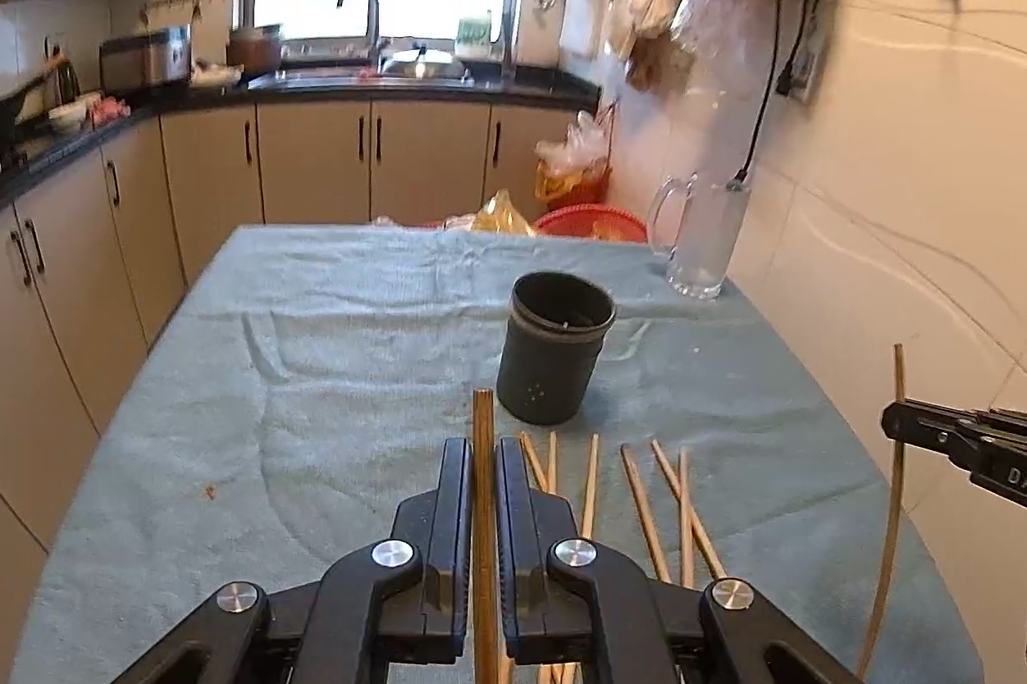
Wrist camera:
the dark holder at 554,351 maximum length = 12.8 cm.
true width of the dark holder at 554,351 = 7.4 cm.
